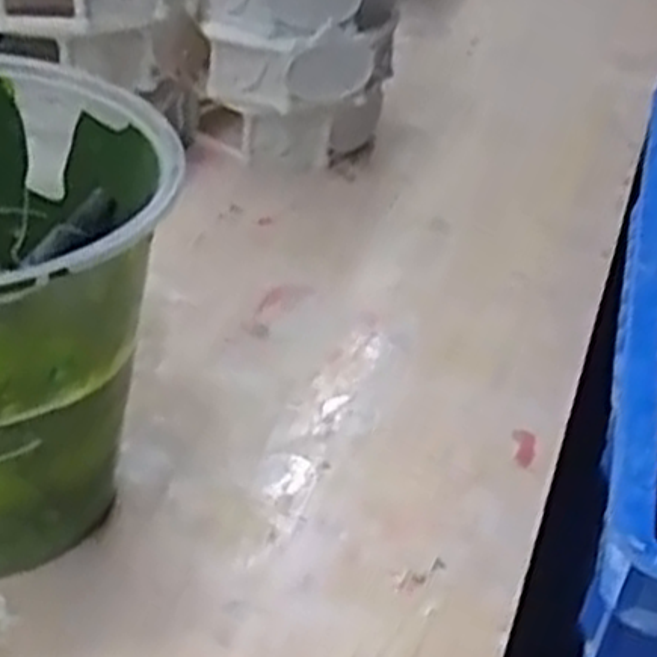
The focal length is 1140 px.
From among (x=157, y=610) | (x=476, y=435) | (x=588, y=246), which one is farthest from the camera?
(x=588, y=246)

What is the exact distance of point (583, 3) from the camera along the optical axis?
0.964m

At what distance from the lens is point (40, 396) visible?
35.8 cm

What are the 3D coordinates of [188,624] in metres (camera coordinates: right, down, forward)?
(-0.050, 0.106, 0.397)

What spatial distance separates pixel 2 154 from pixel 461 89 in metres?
0.418

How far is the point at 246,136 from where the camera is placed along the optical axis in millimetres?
681

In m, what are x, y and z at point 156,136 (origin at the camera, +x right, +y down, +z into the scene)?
(-0.059, -0.064, 0.405)

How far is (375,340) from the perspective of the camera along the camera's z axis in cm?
55.4

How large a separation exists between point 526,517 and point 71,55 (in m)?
0.342

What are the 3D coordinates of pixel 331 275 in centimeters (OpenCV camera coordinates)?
(0.1, -2.6, 60.1)

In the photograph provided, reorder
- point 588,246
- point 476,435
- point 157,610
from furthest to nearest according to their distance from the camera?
point 588,246, point 476,435, point 157,610

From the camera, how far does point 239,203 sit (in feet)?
2.141

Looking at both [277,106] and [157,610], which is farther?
[277,106]

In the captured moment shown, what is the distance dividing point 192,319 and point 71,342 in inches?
7.92

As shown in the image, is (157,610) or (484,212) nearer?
(157,610)

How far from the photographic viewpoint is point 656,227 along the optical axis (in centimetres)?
62.0

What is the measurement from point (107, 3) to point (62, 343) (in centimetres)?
30.0

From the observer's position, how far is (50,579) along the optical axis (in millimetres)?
405

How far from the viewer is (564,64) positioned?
862 millimetres

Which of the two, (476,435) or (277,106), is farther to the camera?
(277,106)

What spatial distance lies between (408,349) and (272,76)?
7.35 inches

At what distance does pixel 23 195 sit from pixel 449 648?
23.8cm

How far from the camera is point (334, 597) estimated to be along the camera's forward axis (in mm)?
411
